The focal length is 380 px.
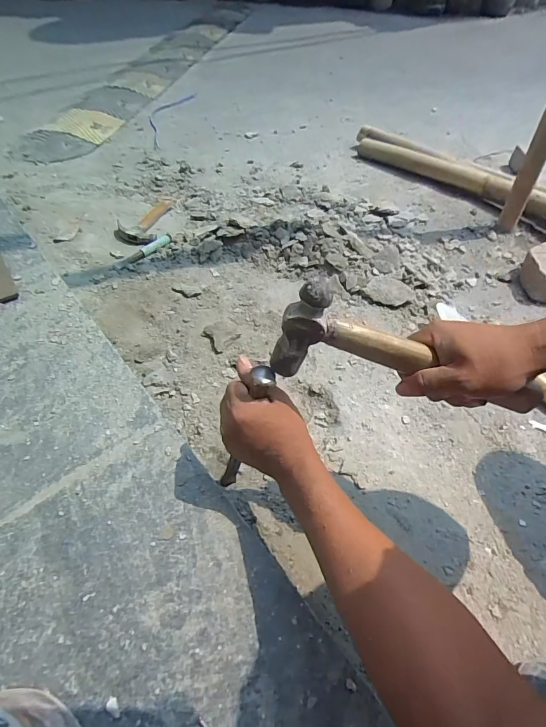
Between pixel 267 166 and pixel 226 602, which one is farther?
pixel 267 166

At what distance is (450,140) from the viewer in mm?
1587

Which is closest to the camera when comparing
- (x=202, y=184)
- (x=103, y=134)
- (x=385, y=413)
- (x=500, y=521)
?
(x=500, y=521)

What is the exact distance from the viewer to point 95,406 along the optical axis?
0.512 m

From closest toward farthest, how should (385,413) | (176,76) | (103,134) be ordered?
(385,413)
(103,134)
(176,76)

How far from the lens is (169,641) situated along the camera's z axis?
0.354 meters

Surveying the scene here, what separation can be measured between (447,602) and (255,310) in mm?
602

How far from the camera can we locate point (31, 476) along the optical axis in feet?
1.477

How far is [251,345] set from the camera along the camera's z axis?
28.19 inches

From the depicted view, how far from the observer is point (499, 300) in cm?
93.0

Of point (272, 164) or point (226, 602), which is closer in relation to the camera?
point (226, 602)

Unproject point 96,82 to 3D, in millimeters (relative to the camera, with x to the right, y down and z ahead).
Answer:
(-965, -1539, 2101)

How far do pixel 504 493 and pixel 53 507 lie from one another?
0.588 meters

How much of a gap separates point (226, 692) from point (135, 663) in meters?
0.085

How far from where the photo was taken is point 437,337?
328 mm

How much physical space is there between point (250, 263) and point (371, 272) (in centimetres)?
28.0

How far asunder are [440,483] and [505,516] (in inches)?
3.64

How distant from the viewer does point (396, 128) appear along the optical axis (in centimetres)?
161.4

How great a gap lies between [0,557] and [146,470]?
161 millimetres

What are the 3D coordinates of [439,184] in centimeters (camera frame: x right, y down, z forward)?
(57.1, -61.5, 131.5)

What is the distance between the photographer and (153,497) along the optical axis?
437mm

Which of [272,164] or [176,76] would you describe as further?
[176,76]

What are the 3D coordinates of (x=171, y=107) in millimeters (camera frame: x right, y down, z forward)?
(-482, -1220, 1828)
